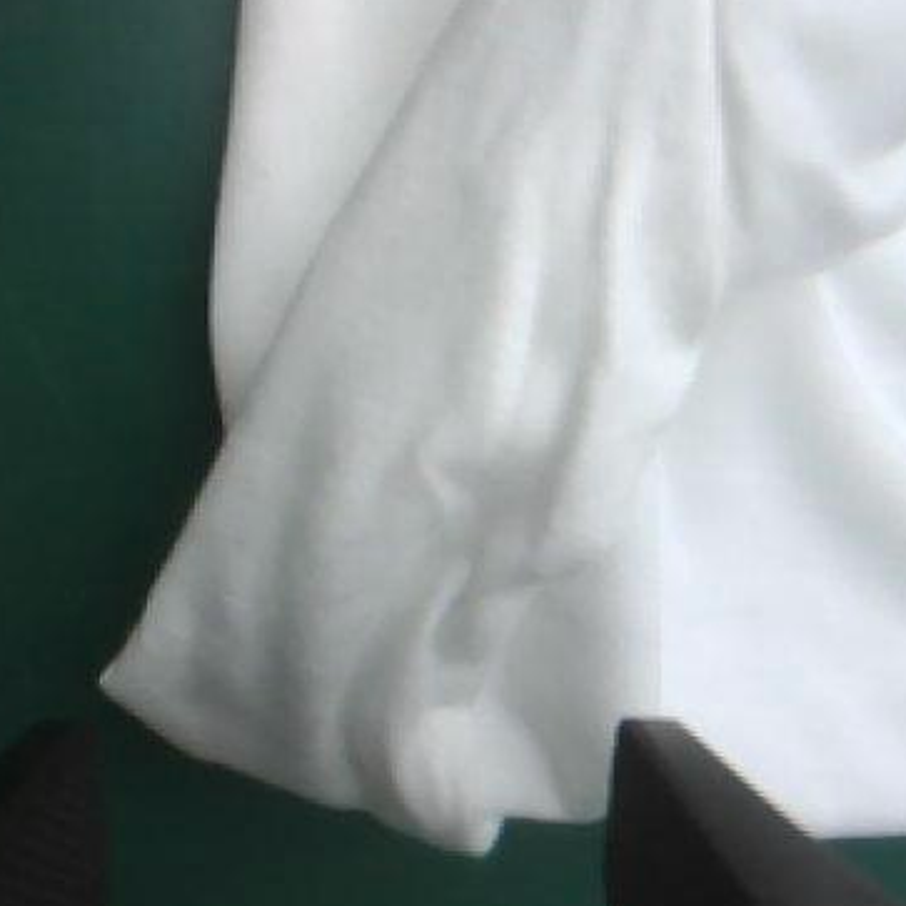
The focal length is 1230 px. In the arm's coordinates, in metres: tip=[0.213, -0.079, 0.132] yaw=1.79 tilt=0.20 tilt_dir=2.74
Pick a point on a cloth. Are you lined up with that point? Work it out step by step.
Cloth: at (690, 363)
Where the gripper would land: (333, 678)
Offset right in the picture ≈ 0.042 m
Offset up in the picture ≈ 0.039 m
Picture right, in the arm's axes = (cos(yaw), sin(yaw)) = (cos(1.79), sin(1.79)) = (-0.217, 0.976)
Picture up, in the arm's axes = (-sin(yaw), cos(yaw)) = (-0.976, -0.217)
Move = offset right · picture right + offset up · picture up = 0.042 · (-0.217, 0.976) + 0.039 · (-0.976, -0.217) = (-0.047, 0.033) m
New position = tip + move = (0.213, -0.079) + (-0.047, 0.033) = (0.166, -0.046) m
Length of the move = √((-0.047)² + 0.033²) = 0.057 m
Lined up (within 0.02 m)? 0.057 ≥ 0.02, so no
